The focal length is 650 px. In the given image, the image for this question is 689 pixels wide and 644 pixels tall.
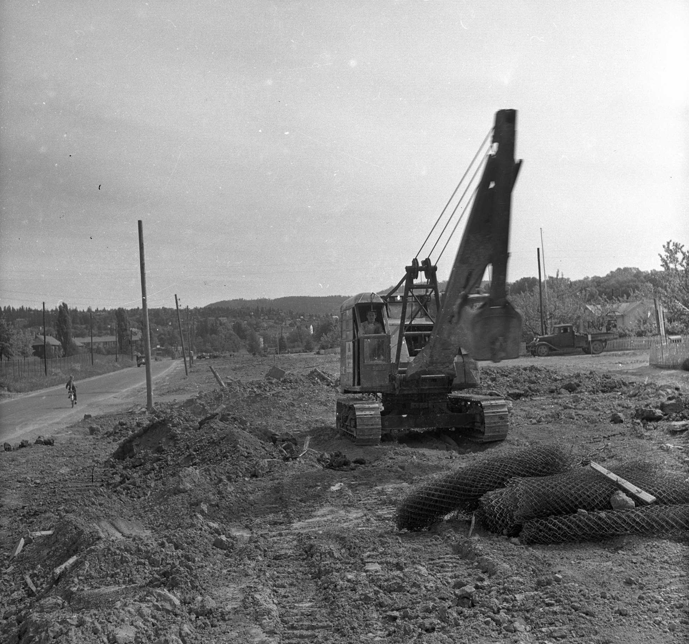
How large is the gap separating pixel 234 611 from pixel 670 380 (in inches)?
847

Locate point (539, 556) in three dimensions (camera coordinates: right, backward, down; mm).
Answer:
(1650, -5466, 1980)

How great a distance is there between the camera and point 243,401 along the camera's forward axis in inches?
830

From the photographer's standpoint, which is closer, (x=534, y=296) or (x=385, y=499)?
(x=385, y=499)

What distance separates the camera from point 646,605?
4478mm

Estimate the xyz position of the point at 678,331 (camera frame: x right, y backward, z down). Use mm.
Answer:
(18241, -35297, 538)

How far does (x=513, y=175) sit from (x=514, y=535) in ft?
12.1

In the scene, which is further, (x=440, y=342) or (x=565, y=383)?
(x=565, y=383)

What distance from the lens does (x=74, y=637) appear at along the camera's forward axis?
13.1ft

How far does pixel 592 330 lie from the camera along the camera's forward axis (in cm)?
5252

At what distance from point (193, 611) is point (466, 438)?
9160 millimetres

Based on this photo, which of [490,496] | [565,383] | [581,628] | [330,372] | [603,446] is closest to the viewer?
[581,628]

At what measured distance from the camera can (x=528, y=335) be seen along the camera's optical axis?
5370 cm

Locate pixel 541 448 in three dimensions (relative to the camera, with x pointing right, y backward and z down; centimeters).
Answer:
(228, -749, 146)

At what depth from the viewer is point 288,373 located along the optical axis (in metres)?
32.9

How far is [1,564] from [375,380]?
6.60 meters

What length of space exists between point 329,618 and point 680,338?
28986 millimetres

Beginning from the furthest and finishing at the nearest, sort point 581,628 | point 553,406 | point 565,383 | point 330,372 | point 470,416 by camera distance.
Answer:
point 330,372 > point 565,383 > point 553,406 > point 470,416 > point 581,628

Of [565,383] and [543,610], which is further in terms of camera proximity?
[565,383]

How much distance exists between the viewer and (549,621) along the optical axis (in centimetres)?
428

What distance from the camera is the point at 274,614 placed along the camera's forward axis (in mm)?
4726

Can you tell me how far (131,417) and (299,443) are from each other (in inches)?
437

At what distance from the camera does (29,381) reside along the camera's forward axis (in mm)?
48011
